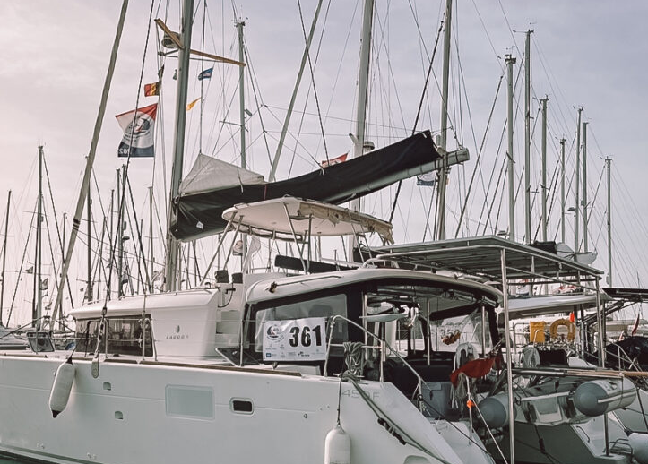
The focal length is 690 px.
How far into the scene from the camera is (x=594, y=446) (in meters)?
10.0

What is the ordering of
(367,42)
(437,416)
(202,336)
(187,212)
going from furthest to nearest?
(367,42) → (187,212) → (202,336) → (437,416)

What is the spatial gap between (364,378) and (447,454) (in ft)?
3.62

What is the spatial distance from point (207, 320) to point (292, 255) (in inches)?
90.5

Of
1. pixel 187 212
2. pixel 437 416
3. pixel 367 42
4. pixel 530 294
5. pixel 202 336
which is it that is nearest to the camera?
pixel 437 416

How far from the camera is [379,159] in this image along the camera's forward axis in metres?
9.58

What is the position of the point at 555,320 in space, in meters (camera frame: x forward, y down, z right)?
(24.48, 3.08, 8.00)

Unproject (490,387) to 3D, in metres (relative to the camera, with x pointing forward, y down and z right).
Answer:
(8.94, 2.00, 2.13)

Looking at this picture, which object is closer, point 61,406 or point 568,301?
point 61,406

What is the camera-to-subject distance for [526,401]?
8.51 meters

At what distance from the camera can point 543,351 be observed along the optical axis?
14164 mm

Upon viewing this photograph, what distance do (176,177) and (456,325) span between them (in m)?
4.76

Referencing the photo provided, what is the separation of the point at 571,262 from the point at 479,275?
1.83 meters

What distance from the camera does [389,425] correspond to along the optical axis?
6.67 meters

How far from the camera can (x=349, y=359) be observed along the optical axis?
704cm

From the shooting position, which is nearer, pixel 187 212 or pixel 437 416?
pixel 437 416

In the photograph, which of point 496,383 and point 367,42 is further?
point 367,42

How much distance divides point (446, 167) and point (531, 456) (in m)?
4.36

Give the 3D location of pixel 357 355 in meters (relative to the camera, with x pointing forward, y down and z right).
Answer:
(7.13, 1.28, 0.34)

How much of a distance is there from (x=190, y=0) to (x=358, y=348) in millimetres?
6737

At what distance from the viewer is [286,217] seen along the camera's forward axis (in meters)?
9.60

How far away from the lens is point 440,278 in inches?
317

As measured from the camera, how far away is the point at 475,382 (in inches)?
333
